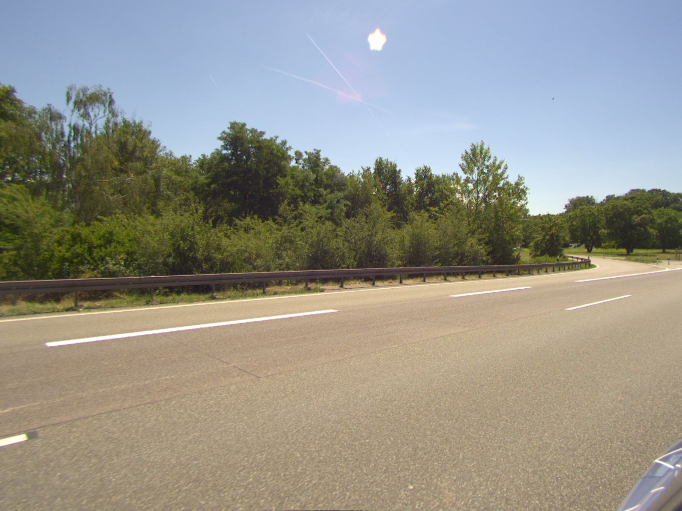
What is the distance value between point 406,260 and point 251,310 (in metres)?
16.0

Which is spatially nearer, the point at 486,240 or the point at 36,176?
the point at 36,176

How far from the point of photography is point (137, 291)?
13.7m

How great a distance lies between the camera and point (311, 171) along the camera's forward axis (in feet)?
120

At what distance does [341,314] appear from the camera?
998cm

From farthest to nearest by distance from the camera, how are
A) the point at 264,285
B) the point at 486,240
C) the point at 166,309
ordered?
the point at 486,240
the point at 264,285
the point at 166,309

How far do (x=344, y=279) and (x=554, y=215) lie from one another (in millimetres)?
51163

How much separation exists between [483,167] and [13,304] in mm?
33109

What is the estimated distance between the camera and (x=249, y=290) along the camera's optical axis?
15.7m

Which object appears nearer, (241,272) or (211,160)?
(241,272)

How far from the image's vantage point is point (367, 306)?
37.3 feet

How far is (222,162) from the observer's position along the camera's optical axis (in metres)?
37.5

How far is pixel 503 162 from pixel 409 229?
13.9 metres

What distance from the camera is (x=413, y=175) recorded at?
66359 mm

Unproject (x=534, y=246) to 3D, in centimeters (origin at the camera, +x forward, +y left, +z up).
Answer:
(6224, -2806, 123)

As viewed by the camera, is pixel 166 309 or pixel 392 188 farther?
pixel 392 188

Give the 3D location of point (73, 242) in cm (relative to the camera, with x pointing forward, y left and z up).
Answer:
(1305, 841, 40)

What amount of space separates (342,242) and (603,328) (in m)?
14.6

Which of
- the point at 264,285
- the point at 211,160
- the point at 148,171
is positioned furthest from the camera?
the point at 211,160

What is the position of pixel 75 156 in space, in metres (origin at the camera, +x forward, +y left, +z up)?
(27.25, 17.41, 6.25)

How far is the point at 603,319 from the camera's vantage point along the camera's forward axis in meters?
9.33

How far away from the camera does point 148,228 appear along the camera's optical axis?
570 inches

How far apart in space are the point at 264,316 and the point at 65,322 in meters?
4.11
